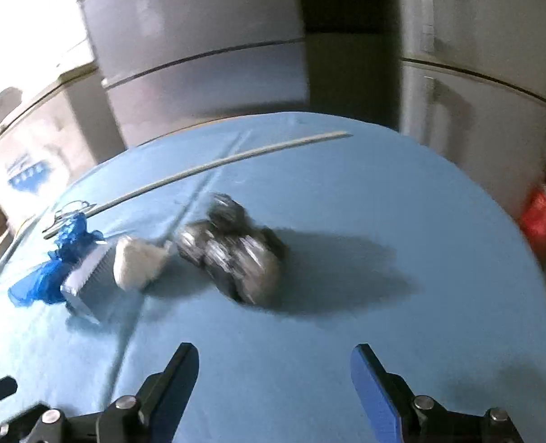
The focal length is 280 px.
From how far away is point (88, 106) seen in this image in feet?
2.653

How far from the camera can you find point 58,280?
0.746ft

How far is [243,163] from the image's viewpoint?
411 mm

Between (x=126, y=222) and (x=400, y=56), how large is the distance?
0.722 meters

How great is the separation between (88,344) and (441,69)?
814 mm

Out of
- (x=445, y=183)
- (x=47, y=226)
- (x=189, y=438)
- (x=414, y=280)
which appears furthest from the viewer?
(x=47, y=226)

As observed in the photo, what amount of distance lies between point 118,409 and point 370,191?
0.317 meters

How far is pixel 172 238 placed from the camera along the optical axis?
0.976 ft

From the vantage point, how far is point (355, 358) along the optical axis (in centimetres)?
9.9

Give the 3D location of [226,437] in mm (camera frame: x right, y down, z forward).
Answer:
(-30, 135, 135)

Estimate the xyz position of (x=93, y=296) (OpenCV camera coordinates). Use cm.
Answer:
(-17.5, 6.5, 22.2)

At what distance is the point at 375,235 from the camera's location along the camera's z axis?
0.258m

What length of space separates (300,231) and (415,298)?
0.128m

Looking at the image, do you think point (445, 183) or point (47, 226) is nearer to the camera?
point (445, 183)

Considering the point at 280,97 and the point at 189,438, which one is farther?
the point at 280,97

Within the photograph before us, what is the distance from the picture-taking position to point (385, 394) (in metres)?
0.068

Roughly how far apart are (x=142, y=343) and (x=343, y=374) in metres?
0.163

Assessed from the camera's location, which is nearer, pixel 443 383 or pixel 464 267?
pixel 443 383

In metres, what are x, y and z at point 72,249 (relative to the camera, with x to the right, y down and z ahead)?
(-0.219, 0.020, 0.245)

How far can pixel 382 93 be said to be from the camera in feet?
3.278

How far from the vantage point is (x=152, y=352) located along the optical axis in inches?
7.49

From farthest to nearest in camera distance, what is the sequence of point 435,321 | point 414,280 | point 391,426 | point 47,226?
point 47,226
point 414,280
point 435,321
point 391,426

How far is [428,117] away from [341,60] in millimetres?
547
